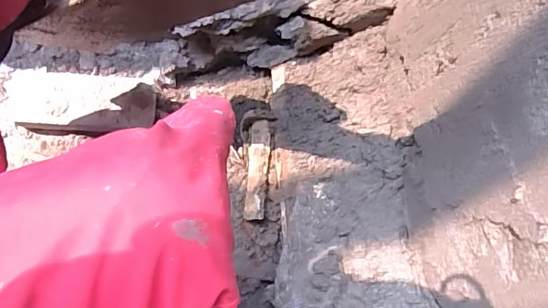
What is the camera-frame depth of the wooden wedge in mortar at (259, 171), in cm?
65.3
